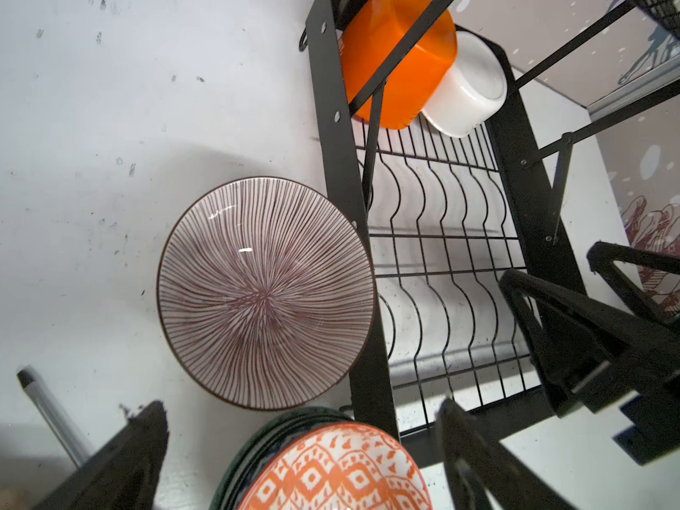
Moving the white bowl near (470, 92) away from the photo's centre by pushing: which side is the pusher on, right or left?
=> left
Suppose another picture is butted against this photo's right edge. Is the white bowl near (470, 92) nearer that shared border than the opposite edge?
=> yes
